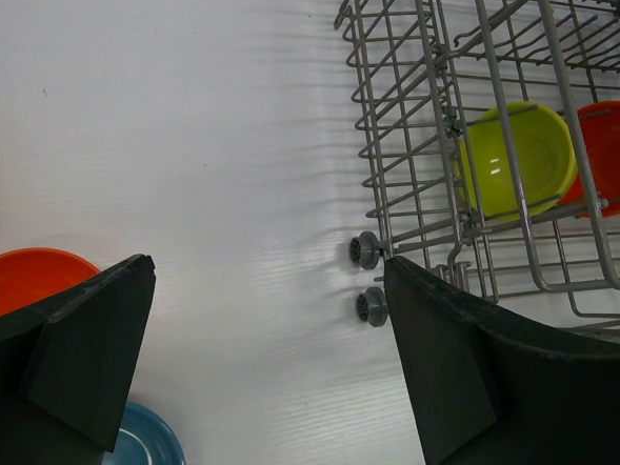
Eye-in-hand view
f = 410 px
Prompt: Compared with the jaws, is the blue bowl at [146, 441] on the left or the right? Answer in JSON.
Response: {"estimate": "left"}

